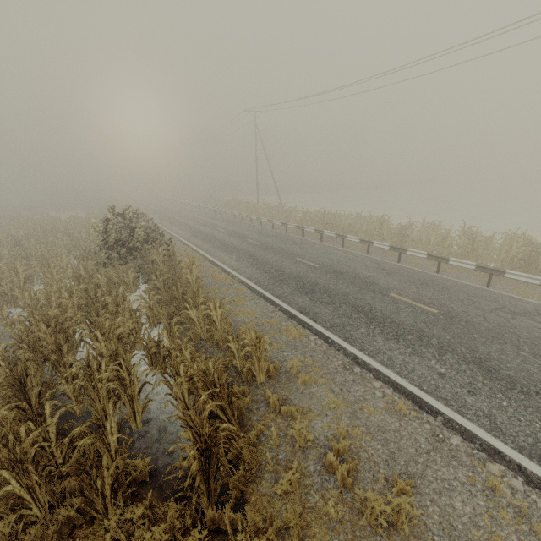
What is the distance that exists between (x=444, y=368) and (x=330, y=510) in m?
4.40

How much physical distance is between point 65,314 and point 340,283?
970 centimetres

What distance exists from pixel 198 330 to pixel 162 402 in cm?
230

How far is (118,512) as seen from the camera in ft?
13.0

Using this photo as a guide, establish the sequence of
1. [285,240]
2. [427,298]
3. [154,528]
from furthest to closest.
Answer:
[285,240] > [427,298] > [154,528]

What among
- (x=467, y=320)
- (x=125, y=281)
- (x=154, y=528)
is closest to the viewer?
(x=154, y=528)

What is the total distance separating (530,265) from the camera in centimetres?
1138

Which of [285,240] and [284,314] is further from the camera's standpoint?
[285,240]

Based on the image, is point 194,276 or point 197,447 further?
point 194,276

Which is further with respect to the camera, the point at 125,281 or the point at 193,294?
the point at 125,281

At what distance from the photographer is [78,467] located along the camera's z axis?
3.68 meters

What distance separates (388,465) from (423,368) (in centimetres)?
275

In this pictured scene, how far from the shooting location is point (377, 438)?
519 centimetres

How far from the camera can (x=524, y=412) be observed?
5332mm

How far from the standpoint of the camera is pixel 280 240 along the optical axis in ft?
62.7

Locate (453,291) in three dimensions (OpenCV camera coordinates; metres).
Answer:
(7.08, 0.80, 10.46)

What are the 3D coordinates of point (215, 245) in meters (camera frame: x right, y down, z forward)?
(-3.82, -1.72, 18.67)

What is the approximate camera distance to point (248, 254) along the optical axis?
52.9 ft

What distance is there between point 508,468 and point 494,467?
201 mm

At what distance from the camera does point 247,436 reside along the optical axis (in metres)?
5.18

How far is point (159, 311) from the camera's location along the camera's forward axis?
9.73 meters
